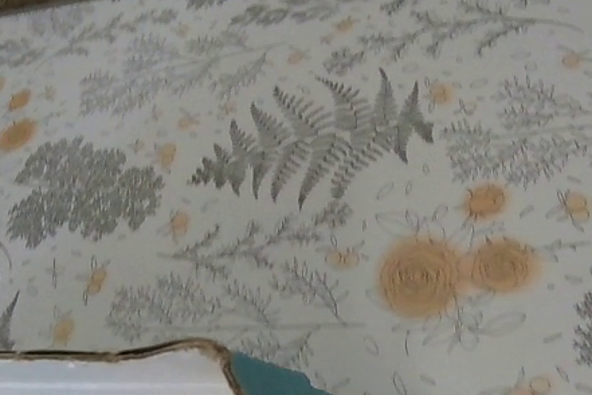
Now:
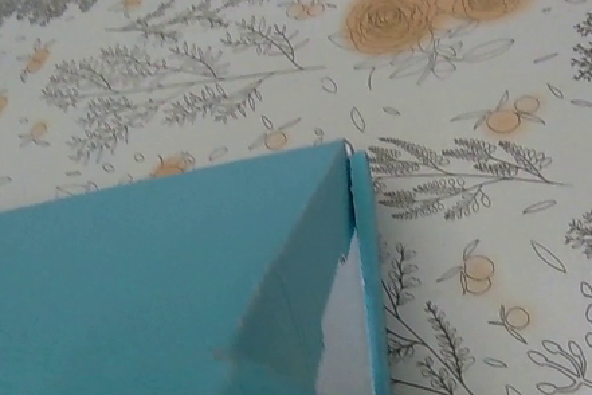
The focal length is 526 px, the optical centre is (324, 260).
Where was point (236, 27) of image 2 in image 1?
[281, 270]
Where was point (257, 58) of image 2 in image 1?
[303, 307]
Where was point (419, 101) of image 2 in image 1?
[450, 372]
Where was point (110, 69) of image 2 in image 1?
[168, 301]
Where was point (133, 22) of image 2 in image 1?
[183, 250]
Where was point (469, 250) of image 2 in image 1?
out of view
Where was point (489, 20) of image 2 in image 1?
[503, 291]
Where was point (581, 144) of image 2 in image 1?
out of view
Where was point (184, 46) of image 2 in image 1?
[235, 284]
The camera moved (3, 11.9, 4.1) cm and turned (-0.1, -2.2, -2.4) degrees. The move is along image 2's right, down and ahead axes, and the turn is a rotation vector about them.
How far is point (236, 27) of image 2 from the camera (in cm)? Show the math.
Same point in image 1: (281, 270)
Lens distortion: small
With the camera's turn undone = (281, 270) rotated by (0.1, 2.2, 2.4) degrees = (301, 268)
Disparity in y = 268 - 27 = 241 px
Pixels from centre = 268 - 260 = 8 px
Depth = (focal length * move down - pixels from centre * move ahead) / disparity = (526 * 11.9 - 8 * 4.1) / 241 = (6259.4 - 32.8) / 241 = 6226.6 / 241 = 25.8 cm
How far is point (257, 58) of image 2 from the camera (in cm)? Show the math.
Same point in image 1: (303, 307)
Lens distortion: small
With the camera's turn undone = (303, 307) rotated by (0.1, 2.2, 2.4) degrees = (321, 306)
Disparity in y = 306 - 58 = 248 px
Pixels from centre = 306 - 260 = 46 px
Depth = (focal length * move down - pixels from centre * move ahead) / disparity = (526 * 11.9 - 46 * 4.1) / 248 = (6259.4 - 188.6) / 248 = 6070.8 / 248 = 24.5 cm
